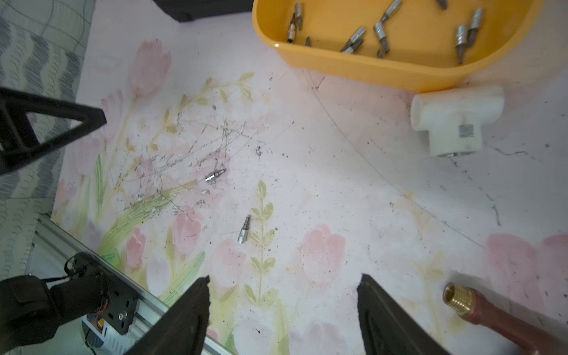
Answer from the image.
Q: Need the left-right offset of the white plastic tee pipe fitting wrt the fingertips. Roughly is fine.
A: Right: 150 millimetres.
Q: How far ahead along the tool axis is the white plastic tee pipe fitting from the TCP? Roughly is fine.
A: 118 millimetres.
